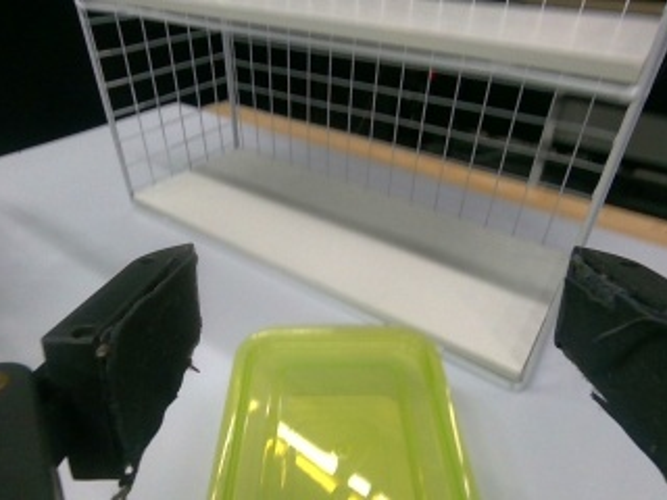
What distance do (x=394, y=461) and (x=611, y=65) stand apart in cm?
22.0

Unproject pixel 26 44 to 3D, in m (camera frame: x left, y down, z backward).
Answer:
(0.492, -0.329, -0.718)

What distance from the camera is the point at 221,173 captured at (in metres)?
0.506

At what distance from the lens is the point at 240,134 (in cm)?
57.1

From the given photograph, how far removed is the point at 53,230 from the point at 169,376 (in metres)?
0.427

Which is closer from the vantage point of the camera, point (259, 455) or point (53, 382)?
point (53, 382)

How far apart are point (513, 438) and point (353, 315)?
13.5 cm

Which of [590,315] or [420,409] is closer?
[590,315]

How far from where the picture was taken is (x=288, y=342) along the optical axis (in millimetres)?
258

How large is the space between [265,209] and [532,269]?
9.74 inches

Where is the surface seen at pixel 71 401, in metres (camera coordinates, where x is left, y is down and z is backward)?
(0.037, 0.021, -0.063)

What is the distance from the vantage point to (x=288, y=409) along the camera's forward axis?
270 mm

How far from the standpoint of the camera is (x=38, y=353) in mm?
308

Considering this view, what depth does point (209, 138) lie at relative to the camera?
1.950ft

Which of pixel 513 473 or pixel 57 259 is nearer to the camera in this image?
pixel 513 473

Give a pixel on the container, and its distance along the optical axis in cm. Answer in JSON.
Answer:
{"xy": [340, 417], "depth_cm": 26.7}

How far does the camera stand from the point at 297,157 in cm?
55.0

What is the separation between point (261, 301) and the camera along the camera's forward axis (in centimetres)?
35.7
